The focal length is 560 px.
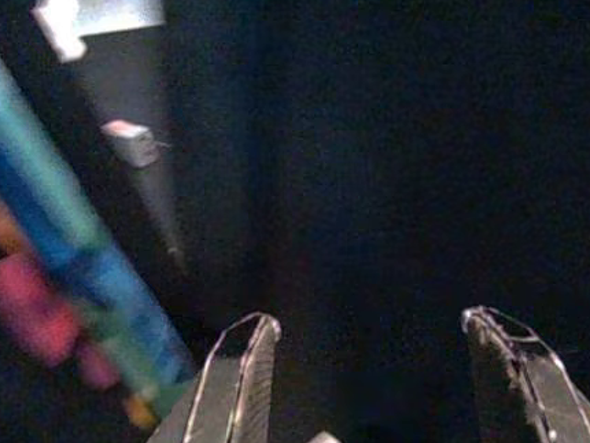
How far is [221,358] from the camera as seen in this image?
90 millimetres

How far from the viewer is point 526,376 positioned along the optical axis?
0.080 m

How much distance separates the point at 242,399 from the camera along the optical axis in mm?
82

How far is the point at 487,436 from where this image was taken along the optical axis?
0.093 m

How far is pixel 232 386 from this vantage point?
84mm

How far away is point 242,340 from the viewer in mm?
95

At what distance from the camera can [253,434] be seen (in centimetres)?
8.4
